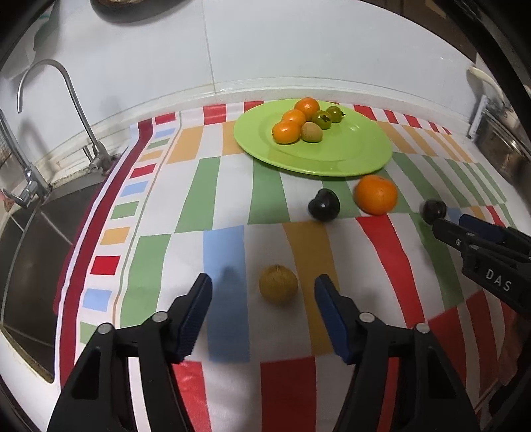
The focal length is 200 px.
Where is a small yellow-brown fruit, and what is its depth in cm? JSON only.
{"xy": [277, 288], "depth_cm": 12.3}
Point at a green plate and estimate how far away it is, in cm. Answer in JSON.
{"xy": [348, 156], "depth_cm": 22.6}
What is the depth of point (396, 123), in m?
0.309
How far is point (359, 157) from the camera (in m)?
0.219
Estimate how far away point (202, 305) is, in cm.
9.5
